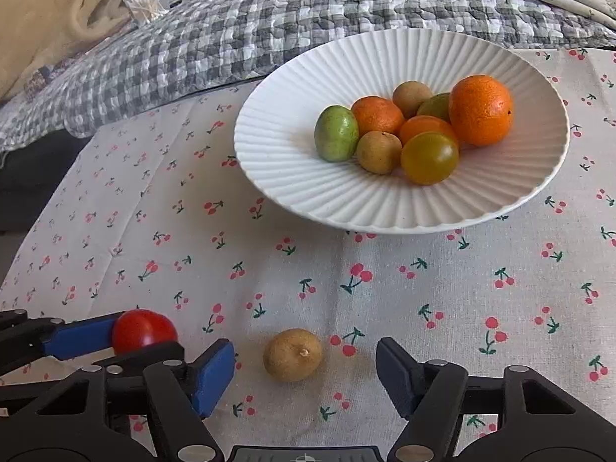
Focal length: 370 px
For a 6 centimeters opening, is the green fruit @ (337, 127) narrow enough? (yes/no) -> Yes
I'm curious how wide the small tan fruit @ (293, 353) is. Answer in centimeters. Leave out the unit. -> 2.8
Taking depth into account, what's the distance between the red tomato @ (138, 329) and the beige blanket @ (38, 5) in centimeters? Leave out the unit. -> 113.8
Of the green fruit @ (337, 127) and the white ribbed plate @ (498, 178), which lies nearer to the camera? -> white ribbed plate
